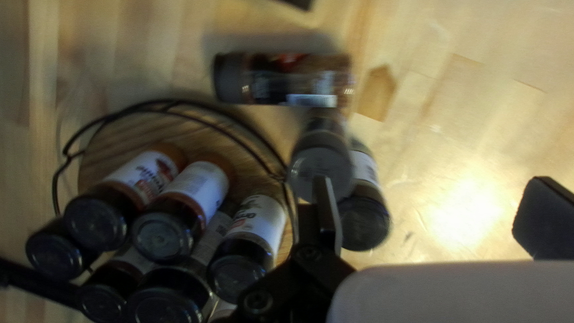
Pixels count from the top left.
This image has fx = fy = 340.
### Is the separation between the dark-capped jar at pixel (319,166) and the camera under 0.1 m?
no

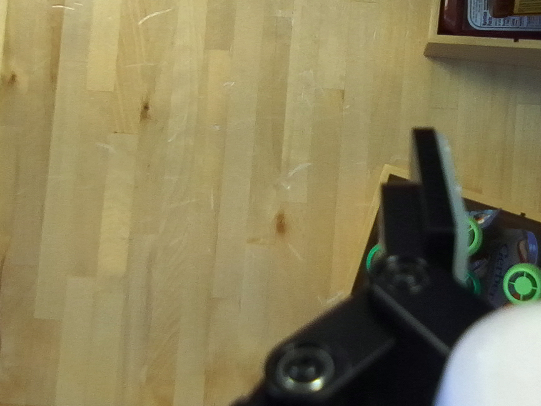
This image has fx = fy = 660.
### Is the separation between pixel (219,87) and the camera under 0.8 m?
yes

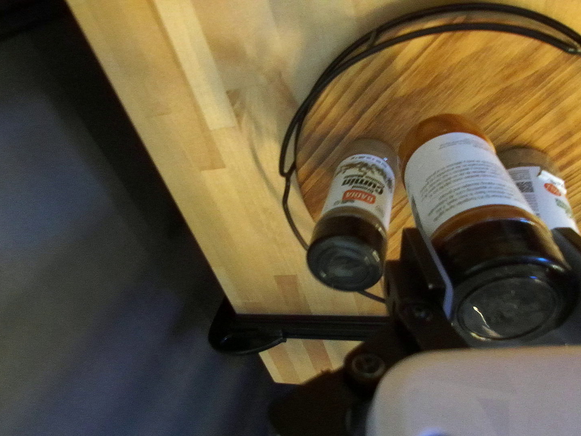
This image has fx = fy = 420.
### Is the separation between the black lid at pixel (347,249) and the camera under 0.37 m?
yes

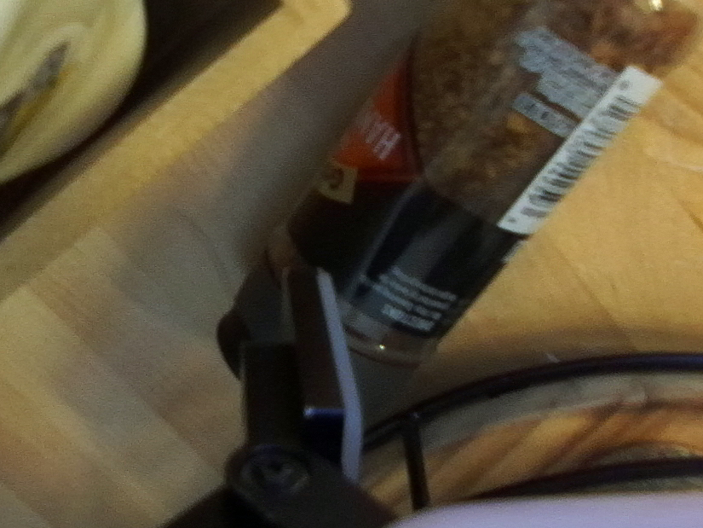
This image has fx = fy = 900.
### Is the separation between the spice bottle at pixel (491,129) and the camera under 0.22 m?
yes

